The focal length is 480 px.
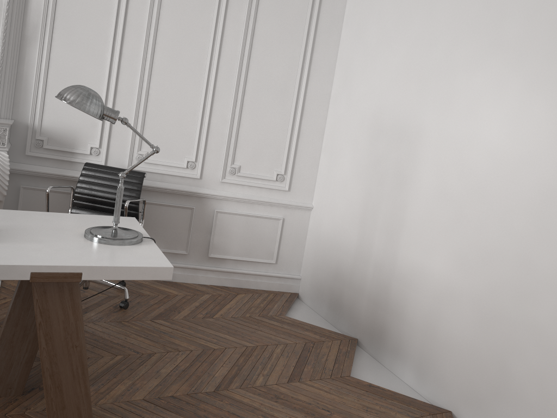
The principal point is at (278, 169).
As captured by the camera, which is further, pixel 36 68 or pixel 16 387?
pixel 36 68

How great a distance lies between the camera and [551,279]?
7.43 feet

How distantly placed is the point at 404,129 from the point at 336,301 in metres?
1.45

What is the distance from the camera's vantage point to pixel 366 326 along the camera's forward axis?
339cm

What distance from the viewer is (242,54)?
12.9ft

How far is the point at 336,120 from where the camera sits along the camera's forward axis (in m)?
4.00

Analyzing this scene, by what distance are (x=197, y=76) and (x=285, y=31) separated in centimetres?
82

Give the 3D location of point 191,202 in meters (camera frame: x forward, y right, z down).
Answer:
(4.00, -0.72, 0.27)

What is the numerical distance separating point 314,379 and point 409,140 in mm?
1616

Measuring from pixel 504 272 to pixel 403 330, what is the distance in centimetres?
85

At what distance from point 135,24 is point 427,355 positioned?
315cm

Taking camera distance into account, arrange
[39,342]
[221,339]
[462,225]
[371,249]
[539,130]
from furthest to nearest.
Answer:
[371,249]
[221,339]
[462,225]
[539,130]
[39,342]

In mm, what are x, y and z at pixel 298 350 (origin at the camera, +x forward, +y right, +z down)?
(3133, 129, 1174)

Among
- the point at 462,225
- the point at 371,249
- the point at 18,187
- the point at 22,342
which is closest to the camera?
the point at 22,342

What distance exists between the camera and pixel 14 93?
366 cm

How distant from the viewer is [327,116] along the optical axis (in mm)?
4142

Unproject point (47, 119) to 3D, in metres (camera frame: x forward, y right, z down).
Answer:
(3.72, -1.79, -0.39)

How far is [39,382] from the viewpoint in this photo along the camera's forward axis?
91.6 inches

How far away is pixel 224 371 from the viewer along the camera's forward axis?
2.71 meters

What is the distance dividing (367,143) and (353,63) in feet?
2.35

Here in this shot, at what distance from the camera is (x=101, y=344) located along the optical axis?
2.80 m

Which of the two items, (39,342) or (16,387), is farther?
(16,387)

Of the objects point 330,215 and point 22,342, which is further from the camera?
point 330,215
